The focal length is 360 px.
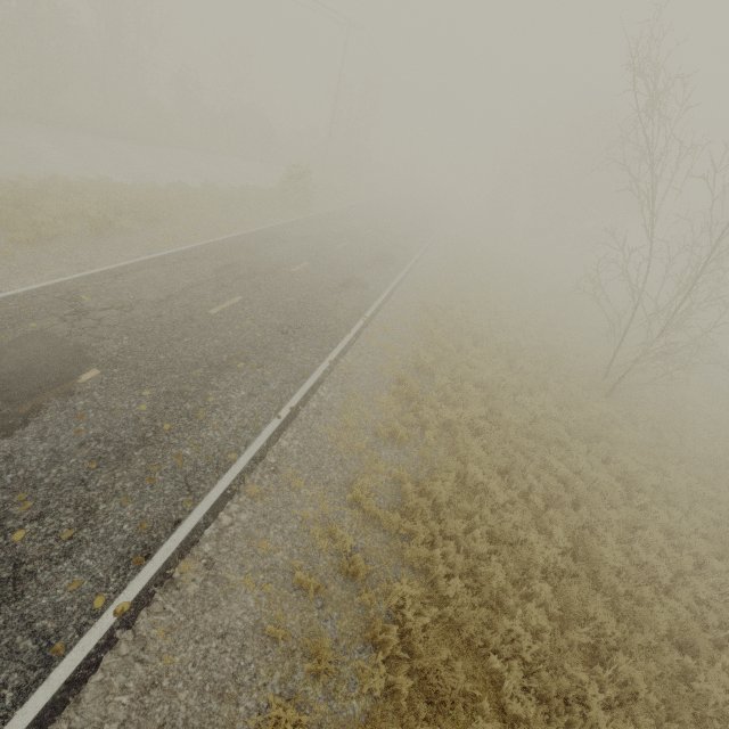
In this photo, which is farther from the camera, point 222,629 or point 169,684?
point 222,629

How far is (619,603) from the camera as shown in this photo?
719 centimetres

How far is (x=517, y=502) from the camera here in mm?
8594

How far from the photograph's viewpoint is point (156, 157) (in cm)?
2486

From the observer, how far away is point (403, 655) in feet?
17.0

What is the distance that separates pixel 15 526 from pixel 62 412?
2155 millimetres

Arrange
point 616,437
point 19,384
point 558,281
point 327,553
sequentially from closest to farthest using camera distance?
point 327,553
point 19,384
point 616,437
point 558,281

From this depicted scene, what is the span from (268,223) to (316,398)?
45.1ft

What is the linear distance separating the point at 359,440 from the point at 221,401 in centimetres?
324

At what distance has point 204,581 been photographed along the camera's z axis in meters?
5.34

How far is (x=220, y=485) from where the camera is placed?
6.46 meters

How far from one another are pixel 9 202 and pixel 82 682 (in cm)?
1488

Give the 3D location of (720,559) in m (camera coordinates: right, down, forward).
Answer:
(9.26, 5.08, 9.48)

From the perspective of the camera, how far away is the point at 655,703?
18.3 feet

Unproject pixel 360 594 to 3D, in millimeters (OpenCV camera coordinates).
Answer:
(-64, 3677, 5840)

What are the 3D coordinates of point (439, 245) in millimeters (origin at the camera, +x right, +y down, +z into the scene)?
(5811, -9271, 28391)

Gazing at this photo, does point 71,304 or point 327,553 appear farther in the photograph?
point 71,304

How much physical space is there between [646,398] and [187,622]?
18722mm

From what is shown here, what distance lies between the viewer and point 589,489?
396 inches

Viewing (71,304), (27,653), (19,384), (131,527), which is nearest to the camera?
(27,653)

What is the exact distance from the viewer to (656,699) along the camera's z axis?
219 inches

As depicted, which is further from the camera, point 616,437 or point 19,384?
point 616,437
